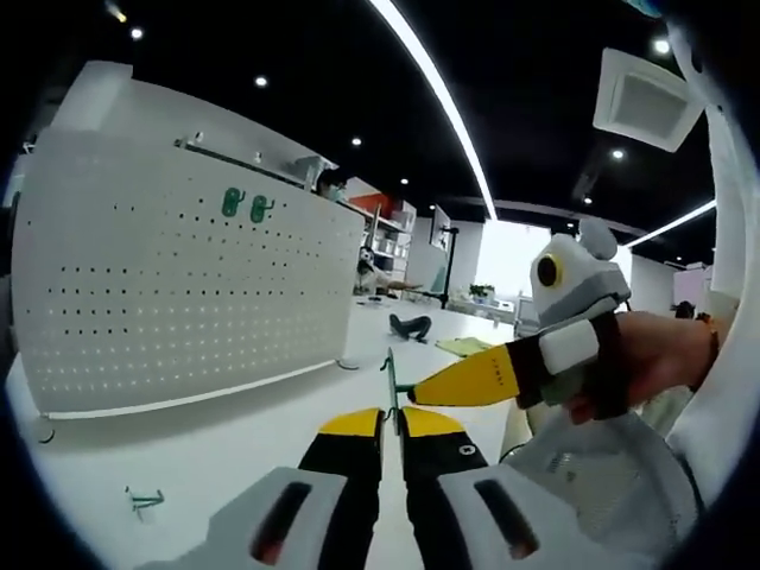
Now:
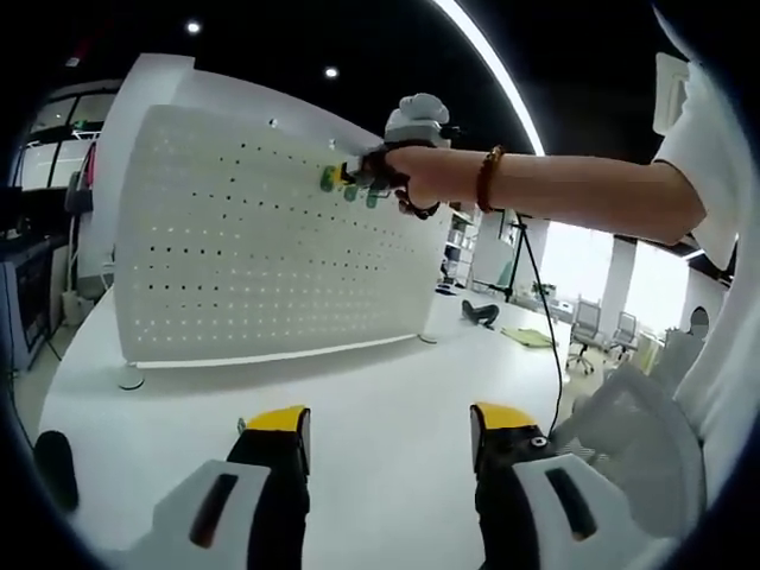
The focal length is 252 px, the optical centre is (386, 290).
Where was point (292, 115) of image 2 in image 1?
[220, 128]
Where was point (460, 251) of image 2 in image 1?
[393, 260]
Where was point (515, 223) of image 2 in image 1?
[447, 228]
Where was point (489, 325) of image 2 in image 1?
[422, 339]
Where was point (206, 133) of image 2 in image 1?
[85, 155]
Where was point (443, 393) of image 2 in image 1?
hidden
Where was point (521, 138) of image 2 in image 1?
[453, 142]
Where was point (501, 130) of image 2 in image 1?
[432, 135]
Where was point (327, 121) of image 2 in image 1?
[255, 133]
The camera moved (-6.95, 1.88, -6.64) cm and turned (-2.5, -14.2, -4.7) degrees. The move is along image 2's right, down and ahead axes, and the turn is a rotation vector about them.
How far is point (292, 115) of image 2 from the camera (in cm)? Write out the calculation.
In image 1: (220, 128)
Lens distortion: too large to triangulate
Estimated depth: about 226.5 cm
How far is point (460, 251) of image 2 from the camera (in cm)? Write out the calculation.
In image 1: (393, 260)
Lens distortion: small
Without the rotation = (393, 260) rotated by (2.5, 14.2, 4.7) degrees = (461, 251)
Shift in x = 461 - 460 = 1 px, too small to triangulate
Estimated depth: about 453.0 cm
